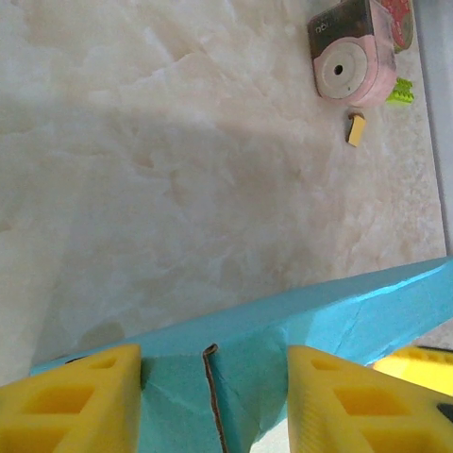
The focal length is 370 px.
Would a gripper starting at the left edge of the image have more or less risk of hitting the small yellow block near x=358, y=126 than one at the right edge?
less
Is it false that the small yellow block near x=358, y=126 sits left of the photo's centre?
yes
